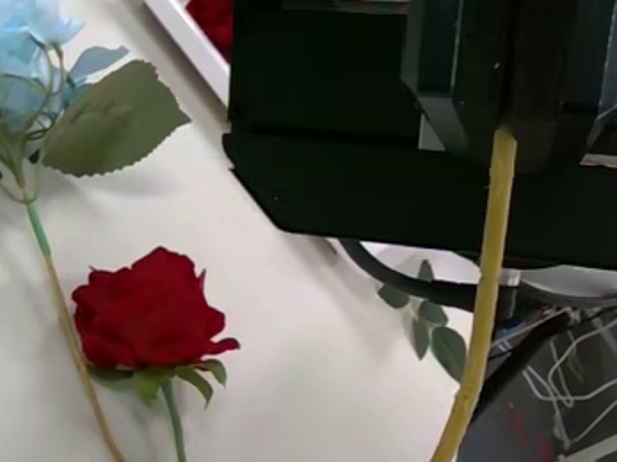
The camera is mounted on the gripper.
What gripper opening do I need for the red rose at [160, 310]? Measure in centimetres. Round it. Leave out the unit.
7
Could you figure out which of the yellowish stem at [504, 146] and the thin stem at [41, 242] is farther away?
thin stem
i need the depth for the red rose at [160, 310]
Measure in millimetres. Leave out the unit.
369
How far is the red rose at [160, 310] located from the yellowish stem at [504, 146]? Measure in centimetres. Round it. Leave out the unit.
30
